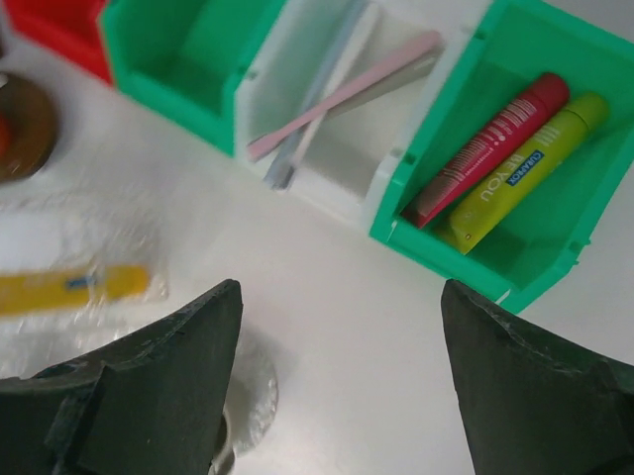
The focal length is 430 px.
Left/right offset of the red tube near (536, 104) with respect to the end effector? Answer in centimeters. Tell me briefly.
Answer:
Best guess: 13.7 cm to the right.
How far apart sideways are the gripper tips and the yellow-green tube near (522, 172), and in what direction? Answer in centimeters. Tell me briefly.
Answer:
About 12.5 cm to the right.
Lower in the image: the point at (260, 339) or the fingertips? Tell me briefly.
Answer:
In the image, the point at (260, 339) appears lower than the fingertips.
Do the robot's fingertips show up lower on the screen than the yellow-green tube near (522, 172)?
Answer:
Yes.
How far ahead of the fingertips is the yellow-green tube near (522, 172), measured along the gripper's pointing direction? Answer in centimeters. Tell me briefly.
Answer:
14.1 cm along the approach axis.
